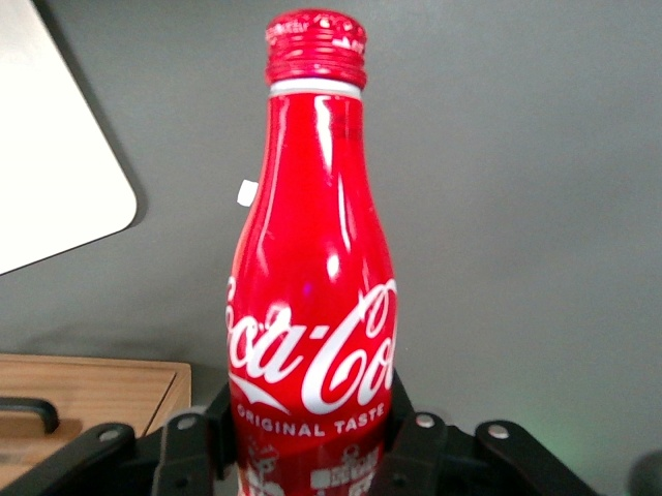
Query: Could you work out the distance between the spot at x=544, y=169 and the spot at x=489, y=467? Report lengths in centimetres. A rough figure will do. Leave out the unit.
Result: 48
Query: The spot at x=511, y=417 — depth? Report lengths in centimetres. A rough figure will do. Leave out the unit.
Result: 60
Query: Camera distance of the spot at x=544, y=169? Report lengths in centimetres. A rough figure will do. Leave out the unit.
Result: 49
Query: So which is further, the spot at x=495, y=381 or the spot at x=405, y=53?
Result: spot at x=495, y=381
Query: The spot at x=183, y=25 farther than the spot at x=489, y=467 by? Report lengths in centimetres. A rough figure will do. Leave out the unit.
Result: 31
Query: Depth reading at the spot at x=16, y=149? Report lengths in centimetres. A rough figure will do. Leave out the unit.
Result: 42
